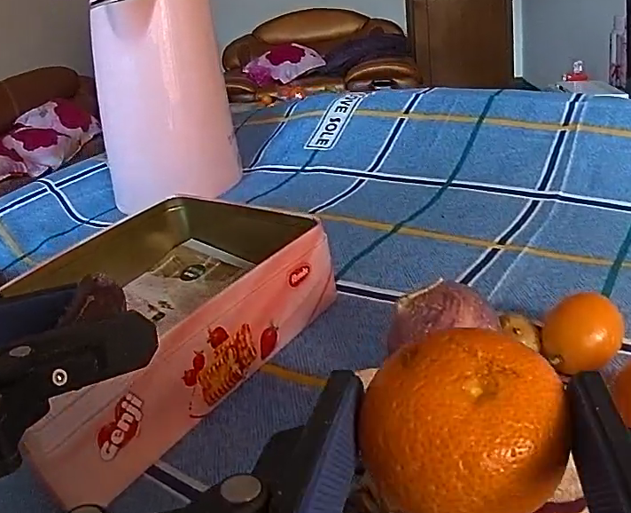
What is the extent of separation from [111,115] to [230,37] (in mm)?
4091

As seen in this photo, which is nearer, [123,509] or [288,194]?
[123,509]

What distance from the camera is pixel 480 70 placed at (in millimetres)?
4236

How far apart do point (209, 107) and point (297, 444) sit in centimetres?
45.2

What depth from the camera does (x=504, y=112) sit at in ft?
1.48

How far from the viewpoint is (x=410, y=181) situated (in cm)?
44.9

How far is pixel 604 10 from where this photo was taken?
7.655 feet

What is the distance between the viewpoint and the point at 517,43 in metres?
4.10

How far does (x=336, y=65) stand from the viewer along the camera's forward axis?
347.7 centimetres

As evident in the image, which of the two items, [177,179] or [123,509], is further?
[177,179]

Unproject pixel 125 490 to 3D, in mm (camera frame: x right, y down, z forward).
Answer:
(-87, 97, 210)

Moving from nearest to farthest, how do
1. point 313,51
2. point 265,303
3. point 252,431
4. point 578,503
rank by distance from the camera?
point 578,503 → point 252,431 → point 265,303 → point 313,51

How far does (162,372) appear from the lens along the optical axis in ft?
0.73

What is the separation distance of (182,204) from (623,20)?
2.34m

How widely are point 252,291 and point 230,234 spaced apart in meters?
0.12

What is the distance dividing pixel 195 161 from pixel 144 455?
1.087 ft

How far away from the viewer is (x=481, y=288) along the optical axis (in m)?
0.29

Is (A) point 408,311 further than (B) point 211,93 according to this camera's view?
No

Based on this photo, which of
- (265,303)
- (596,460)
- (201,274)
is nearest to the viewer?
(596,460)

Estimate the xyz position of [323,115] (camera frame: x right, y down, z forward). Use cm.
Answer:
(0.5, -14.6, 56.2)

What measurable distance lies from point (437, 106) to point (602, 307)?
0.32 meters

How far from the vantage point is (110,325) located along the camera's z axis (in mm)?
166

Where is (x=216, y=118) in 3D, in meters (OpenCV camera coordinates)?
(-0.099, -0.129, 0.506)
